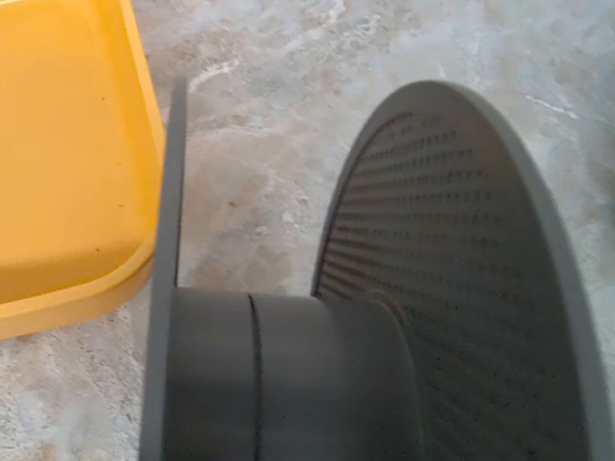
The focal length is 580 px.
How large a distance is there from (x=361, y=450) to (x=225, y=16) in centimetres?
30.6

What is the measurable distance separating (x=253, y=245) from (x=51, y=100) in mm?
148

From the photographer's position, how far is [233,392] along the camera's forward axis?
14.2cm

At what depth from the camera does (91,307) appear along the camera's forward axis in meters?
0.253

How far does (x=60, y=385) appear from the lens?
0.888 ft

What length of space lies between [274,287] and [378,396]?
0.171m

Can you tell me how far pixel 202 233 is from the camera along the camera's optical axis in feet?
1.052

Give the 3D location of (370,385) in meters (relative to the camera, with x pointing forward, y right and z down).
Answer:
(0.150, 0.013, 0.034)

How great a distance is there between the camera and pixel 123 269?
0.774ft

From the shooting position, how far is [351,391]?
5.85 inches

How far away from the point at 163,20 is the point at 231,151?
10.3cm

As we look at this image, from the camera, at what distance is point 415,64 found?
1.291 ft

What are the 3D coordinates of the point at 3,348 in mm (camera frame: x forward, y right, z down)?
(270, -152, 58)

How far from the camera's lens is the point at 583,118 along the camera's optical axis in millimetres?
396

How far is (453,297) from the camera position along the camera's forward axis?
14.0cm

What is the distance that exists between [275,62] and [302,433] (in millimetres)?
273

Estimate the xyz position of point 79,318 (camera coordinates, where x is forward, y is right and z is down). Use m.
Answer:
(0.274, -0.110, 0.042)

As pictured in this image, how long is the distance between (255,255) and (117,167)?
3.55 inches
